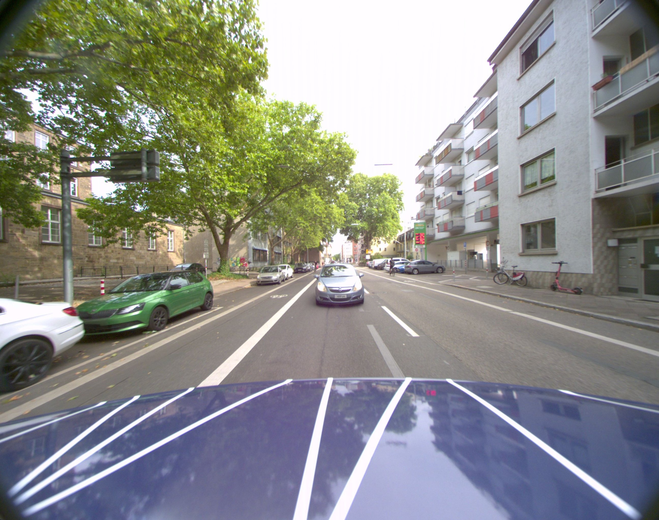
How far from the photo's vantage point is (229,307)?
9.12 meters

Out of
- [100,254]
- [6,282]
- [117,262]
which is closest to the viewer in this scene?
[6,282]

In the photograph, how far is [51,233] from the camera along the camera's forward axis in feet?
64.3

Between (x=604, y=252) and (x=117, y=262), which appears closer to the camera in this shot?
(x=604, y=252)

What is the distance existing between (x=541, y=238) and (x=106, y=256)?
36.6m

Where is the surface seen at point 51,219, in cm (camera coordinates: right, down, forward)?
(-2367, -366, 1959)

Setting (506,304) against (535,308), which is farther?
(506,304)

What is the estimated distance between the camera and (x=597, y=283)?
817 centimetres

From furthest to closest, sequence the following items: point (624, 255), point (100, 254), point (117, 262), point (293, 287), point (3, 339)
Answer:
point (117, 262) → point (100, 254) → point (293, 287) → point (624, 255) → point (3, 339)

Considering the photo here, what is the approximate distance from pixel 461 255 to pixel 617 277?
20185 millimetres

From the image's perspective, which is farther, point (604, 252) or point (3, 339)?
point (604, 252)

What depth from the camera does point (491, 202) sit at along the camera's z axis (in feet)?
68.5

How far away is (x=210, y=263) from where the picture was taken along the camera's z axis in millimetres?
37114

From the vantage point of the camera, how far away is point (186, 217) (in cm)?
2150

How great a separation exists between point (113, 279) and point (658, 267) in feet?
107

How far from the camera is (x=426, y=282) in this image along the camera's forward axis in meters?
16.3

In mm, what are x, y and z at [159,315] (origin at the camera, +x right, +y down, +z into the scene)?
(-4226, 1309, 5698)

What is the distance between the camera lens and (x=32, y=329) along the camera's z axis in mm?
3310

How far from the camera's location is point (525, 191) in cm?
1117

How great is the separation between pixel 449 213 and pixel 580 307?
2391cm

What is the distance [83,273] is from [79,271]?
1.06 ft

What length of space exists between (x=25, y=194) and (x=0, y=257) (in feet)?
31.2

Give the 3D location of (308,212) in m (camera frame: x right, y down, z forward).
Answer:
(-3.41, -7.52, 34.56)
